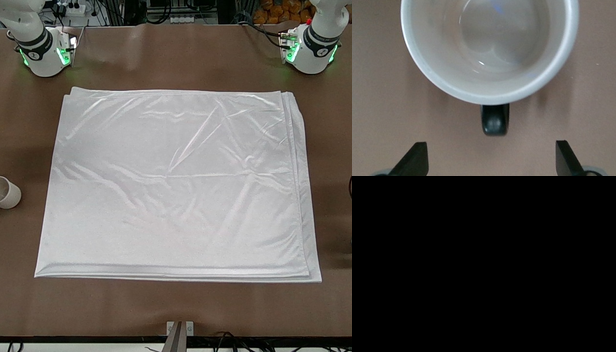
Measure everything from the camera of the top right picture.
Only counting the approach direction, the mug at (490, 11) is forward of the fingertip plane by 5.1 cm.
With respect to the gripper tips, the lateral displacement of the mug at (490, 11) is 0.4 cm to the left.
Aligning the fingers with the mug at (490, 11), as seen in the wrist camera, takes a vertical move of 10.2 cm up.
